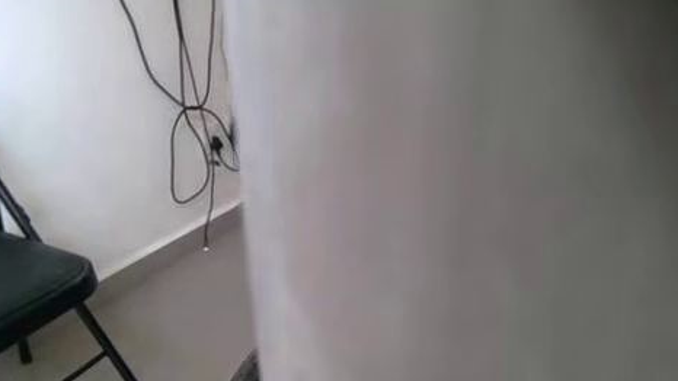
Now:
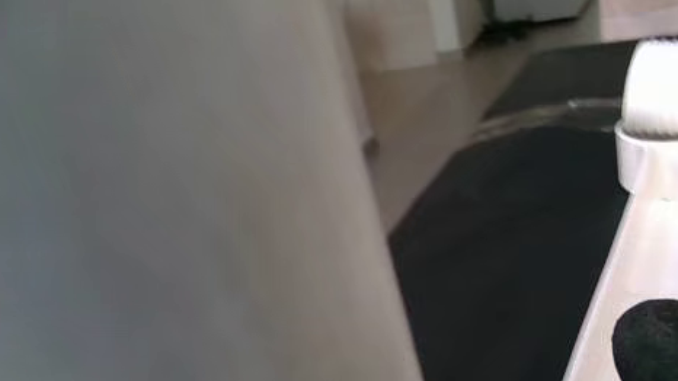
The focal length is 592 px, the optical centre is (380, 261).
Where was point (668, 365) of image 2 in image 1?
on the gripper
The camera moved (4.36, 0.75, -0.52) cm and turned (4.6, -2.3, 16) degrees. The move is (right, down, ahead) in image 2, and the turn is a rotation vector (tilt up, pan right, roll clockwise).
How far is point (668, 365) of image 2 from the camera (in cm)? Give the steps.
In image 1: it moves with the camera, so can't triangulate
Depth by eye: about 7.8 cm
